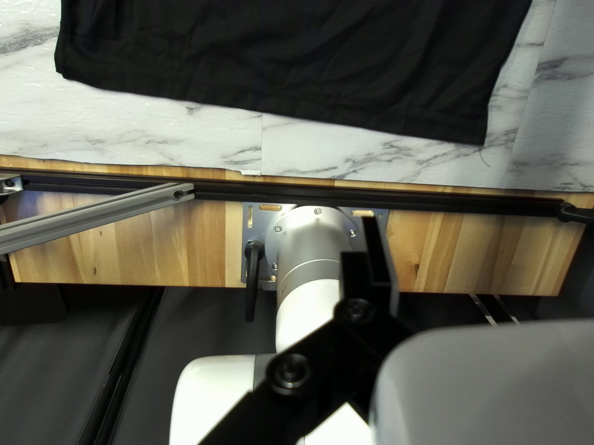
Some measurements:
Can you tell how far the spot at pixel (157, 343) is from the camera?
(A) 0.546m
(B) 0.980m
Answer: (B) 0.980m
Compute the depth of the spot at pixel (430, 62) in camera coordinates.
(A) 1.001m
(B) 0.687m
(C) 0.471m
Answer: (C) 0.471m
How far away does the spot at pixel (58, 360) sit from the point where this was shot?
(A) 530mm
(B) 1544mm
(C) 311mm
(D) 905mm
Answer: (D) 905mm
